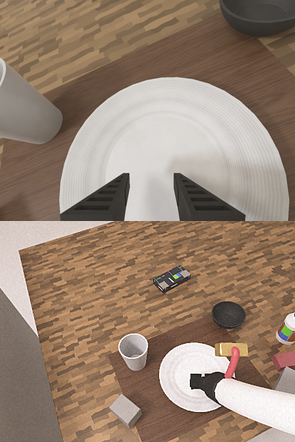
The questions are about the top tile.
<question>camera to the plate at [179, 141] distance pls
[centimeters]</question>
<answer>It's roughly 17.4 centimeters from the lens.</answer>
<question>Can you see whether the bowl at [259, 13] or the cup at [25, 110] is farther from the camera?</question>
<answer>It's the bowl.</answer>
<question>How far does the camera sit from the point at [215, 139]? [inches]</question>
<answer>Close to 6.4 inches.</answer>
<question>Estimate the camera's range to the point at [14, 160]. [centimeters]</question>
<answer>Looks like 22.5 centimeters.</answer>
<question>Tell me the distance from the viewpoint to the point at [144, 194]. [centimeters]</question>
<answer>Approximately 16.2 centimeters.</answer>
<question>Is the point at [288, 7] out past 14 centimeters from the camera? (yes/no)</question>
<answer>yes</answer>
